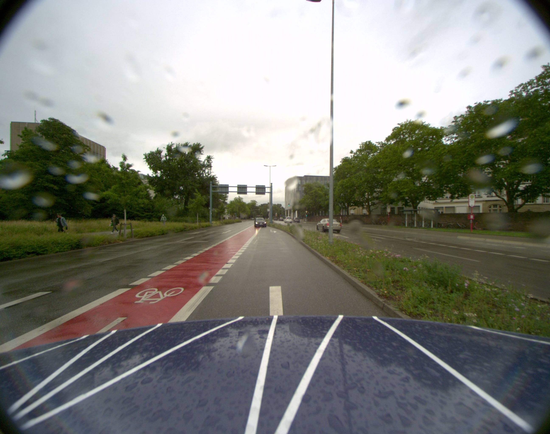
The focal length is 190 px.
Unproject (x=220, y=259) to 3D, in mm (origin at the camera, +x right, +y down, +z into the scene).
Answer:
(-2263, 1655, 7857)

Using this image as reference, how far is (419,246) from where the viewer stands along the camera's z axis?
1133 centimetres

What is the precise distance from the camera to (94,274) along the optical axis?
597 cm

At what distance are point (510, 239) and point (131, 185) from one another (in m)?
27.1

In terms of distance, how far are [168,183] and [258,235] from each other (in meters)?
29.9

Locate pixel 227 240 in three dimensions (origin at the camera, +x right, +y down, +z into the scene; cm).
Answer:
(-361, 159, 1423)

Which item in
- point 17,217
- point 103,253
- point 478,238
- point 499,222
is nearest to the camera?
point 103,253

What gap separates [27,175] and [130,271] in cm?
2112

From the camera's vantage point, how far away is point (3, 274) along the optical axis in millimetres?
7016

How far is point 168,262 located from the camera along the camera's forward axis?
758cm

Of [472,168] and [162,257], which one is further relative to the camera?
[472,168]

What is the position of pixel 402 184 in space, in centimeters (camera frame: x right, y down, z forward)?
(1865, -514, 2853)

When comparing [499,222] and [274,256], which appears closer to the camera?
[274,256]

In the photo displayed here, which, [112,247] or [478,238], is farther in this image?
[478,238]

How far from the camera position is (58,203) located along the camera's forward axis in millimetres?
18820

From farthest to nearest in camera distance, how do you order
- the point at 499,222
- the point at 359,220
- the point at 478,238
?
the point at 359,220 > the point at 499,222 > the point at 478,238

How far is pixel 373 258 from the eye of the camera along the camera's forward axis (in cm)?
652

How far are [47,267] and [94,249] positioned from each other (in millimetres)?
2133

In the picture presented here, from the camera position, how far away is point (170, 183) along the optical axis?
39747mm

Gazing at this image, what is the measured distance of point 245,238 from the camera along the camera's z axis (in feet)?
51.8

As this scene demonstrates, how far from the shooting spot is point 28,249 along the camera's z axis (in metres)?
7.74

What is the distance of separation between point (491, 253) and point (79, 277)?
56.5ft

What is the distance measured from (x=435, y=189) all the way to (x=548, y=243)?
19.3 metres
